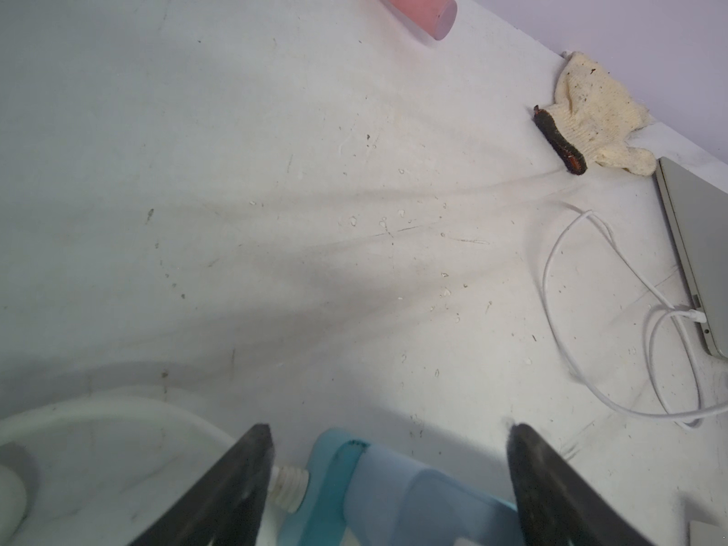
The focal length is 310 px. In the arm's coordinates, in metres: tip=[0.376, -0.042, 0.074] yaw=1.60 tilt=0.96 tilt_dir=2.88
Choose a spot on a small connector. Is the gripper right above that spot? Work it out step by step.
Small connector: pixel (691, 314)
Spot straight below the gripper: (350, 435)
Gap right in the image ≈ 0.316 m
Gap up in the image ≈ 0.090 m
Image right, in the arm's axes = (cos(yaw), sin(yaw)) = (cos(1.60), sin(1.60)) = (-0.029, 1.000)
Image up, in the arm's axes = (-sin(yaw), cos(yaw)) = (-1.000, -0.029)
Move = gap right × image right + gap up × image up = 0.316 × (-0.029, 1.000) + 0.090 × (-1.000, -0.029) = (-0.099, 0.313) m
Goal = tip + move = (0.376, -0.042) + (-0.099, 0.313) = (0.277, 0.271) m
Distance to move = √((-0.099)² + 0.313²) = 0.328 m
Lined up (within 0.02 m)? 0.328 ≥ 0.02, so no
